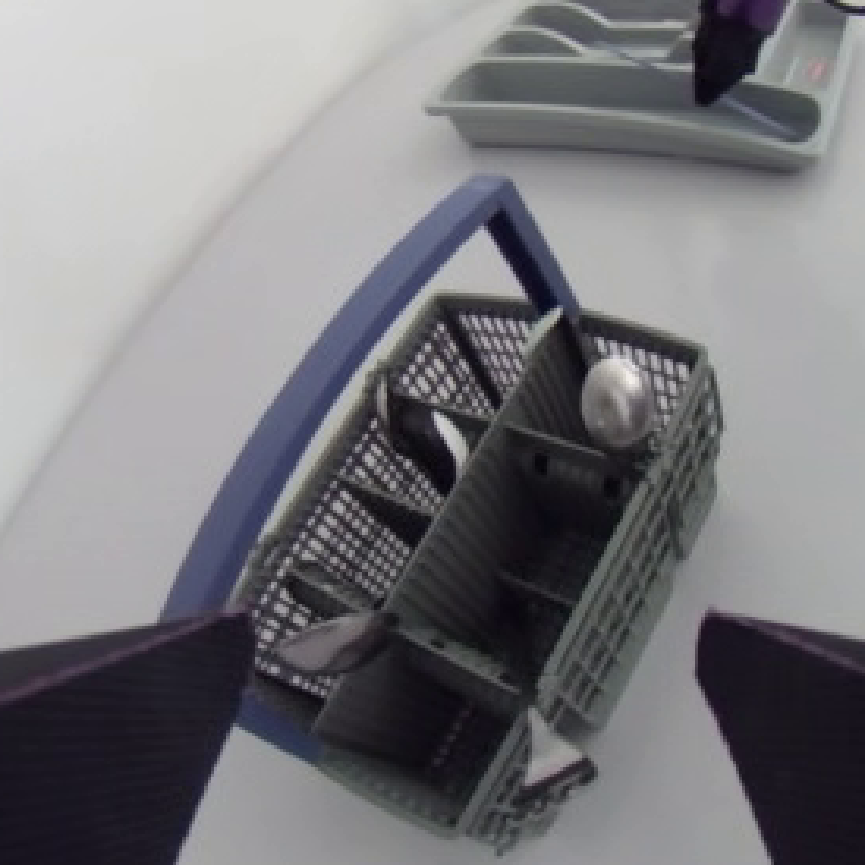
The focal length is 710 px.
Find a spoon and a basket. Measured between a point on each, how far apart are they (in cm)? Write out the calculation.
Spoon: at (608, 391), depth ≈ 25.9 cm
Basket: at (507, 539), depth ≈ 34.3 cm
Gap across the image ≈ 7.1 cm
Depth gap = 34.3 - 25.9 = 8.4 cm
Total distance = sqrt(gap across the image^2 + depth gap^2) = sqrt(7.1^2 + 8.4^2) = 11.0 cm
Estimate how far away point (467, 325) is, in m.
0.370
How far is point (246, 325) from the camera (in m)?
0.611
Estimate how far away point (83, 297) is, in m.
0.634
